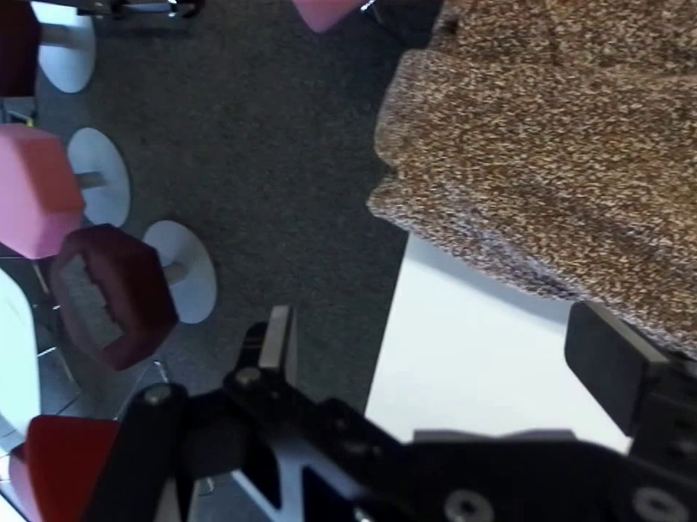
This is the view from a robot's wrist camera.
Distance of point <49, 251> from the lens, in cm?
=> The depth is 245.2 cm.
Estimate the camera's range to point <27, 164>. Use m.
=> I'd say 2.261 m.
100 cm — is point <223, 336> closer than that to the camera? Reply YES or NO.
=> NO
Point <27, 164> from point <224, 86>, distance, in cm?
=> Roughly 94.0 cm.
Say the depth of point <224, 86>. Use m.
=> About 2.109 m.
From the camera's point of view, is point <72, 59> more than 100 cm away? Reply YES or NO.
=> YES
